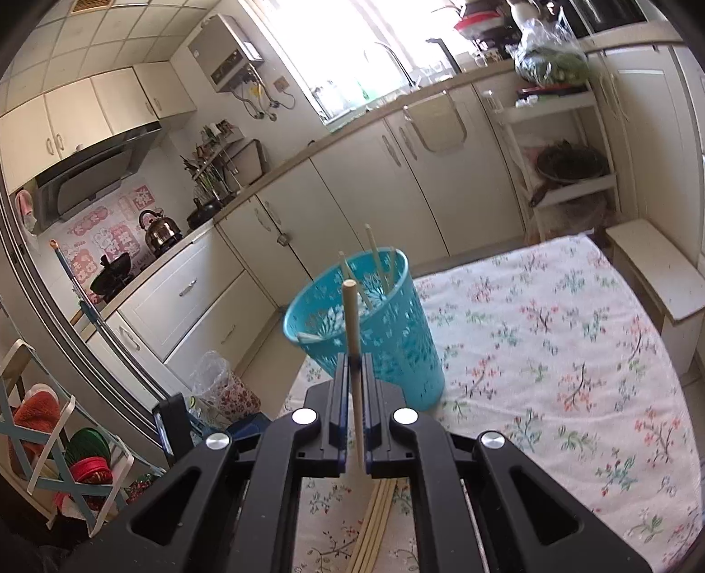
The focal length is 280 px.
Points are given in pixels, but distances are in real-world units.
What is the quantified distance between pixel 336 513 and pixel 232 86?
209.8cm

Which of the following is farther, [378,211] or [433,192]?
[378,211]

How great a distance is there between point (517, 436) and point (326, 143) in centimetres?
116.1

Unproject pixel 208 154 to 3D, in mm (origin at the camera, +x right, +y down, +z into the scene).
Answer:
(-1056, -971, 1674)

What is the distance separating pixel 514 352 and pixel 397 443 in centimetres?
27.1

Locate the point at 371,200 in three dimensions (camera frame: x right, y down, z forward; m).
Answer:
(0.080, -0.369, 1.160)

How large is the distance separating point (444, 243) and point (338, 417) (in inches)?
47.28

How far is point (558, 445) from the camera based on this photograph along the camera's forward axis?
0.534ft

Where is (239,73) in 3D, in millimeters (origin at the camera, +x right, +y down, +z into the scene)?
(-708, -1340, 1257)

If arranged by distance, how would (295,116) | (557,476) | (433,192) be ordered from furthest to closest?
1. (295,116)
2. (433,192)
3. (557,476)

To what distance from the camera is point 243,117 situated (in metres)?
1.553

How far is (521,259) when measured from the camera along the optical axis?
1.272ft

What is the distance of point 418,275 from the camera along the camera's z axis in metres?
1.324

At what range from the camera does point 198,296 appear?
4.255 ft

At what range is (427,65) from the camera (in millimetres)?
1149

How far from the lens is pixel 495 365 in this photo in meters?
0.278

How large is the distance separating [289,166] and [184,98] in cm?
139.2

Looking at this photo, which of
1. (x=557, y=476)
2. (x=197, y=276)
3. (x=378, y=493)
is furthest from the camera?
(x=197, y=276)

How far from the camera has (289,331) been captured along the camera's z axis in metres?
0.249

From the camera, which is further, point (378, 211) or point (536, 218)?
point (378, 211)

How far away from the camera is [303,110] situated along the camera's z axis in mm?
1472

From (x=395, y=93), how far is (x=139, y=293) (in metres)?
1.686
